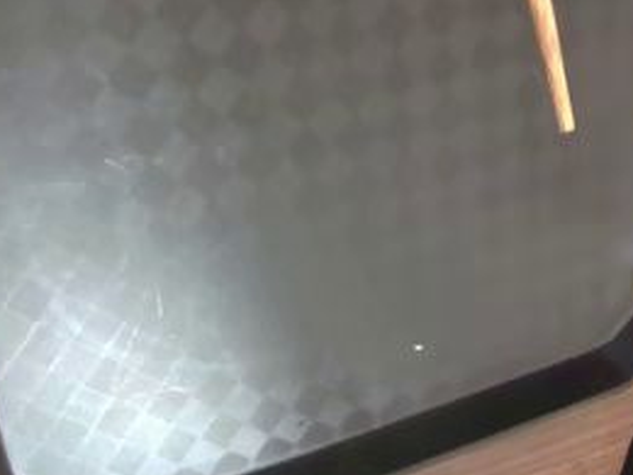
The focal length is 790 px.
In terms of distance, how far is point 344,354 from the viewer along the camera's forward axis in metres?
0.299

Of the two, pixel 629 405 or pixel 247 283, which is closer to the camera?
pixel 247 283

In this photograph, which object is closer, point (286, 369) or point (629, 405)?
point (286, 369)

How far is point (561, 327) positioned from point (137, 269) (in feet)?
0.600

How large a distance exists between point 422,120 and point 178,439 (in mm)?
141

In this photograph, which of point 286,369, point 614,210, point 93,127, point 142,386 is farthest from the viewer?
point 614,210

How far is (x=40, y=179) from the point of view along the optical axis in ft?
0.752

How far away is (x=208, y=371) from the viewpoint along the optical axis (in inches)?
10.90

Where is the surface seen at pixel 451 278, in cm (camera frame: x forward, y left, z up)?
(30.7, -5.0, -1.5)

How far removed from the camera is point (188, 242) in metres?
0.257

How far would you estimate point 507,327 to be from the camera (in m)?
0.328

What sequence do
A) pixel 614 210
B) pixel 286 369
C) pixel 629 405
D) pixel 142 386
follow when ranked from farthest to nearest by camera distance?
pixel 629 405 → pixel 614 210 → pixel 286 369 → pixel 142 386

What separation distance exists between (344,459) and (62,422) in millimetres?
110

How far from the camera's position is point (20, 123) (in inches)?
8.71

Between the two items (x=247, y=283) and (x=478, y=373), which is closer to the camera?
(x=247, y=283)

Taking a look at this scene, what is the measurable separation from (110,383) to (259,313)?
0.056 meters

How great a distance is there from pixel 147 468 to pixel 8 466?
4.8 centimetres

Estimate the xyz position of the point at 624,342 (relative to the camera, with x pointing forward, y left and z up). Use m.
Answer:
(0.354, -0.131, -0.045)

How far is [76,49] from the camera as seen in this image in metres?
0.221

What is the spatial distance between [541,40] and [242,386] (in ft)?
0.507

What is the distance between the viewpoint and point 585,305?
1.119 ft

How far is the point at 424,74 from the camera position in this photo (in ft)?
0.889

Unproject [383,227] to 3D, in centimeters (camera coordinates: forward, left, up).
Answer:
(28.6, -2.3, 0.4)
